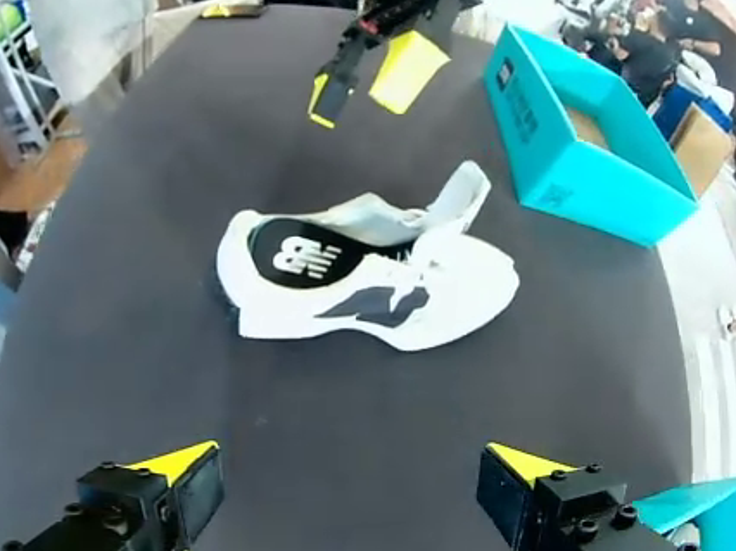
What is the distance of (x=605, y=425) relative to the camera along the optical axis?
13.75 inches

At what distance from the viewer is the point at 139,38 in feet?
2.31

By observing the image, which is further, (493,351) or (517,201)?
(517,201)

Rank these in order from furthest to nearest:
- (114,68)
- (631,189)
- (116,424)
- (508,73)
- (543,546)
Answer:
(114,68)
(508,73)
(631,189)
(116,424)
(543,546)

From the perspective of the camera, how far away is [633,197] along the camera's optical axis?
0.42 meters

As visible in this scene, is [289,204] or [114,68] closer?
[289,204]

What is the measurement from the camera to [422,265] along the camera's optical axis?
10.98 inches

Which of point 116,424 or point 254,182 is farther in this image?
point 254,182

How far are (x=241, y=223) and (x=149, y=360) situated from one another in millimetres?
169

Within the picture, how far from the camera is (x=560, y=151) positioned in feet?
1.27

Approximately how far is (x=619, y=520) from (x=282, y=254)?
27.1 cm

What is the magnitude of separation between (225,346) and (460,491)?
0.27 meters

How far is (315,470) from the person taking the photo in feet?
0.94

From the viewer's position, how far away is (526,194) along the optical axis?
46.5 centimetres

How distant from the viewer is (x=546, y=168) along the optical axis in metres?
0.42

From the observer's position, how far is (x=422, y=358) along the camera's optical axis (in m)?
0.35

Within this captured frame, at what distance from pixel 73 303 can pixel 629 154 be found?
0.93m

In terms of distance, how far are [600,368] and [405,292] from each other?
0.30m

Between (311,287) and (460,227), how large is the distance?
12.6cm

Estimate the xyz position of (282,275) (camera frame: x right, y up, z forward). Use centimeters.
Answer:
(-6.7, 0.1, 28.1)

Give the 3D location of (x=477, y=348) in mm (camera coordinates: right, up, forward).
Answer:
(116, -74, 366)

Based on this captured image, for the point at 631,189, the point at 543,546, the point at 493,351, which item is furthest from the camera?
the point at 631,189

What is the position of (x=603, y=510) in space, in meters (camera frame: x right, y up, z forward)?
(0.056, -0.052, 0.058)
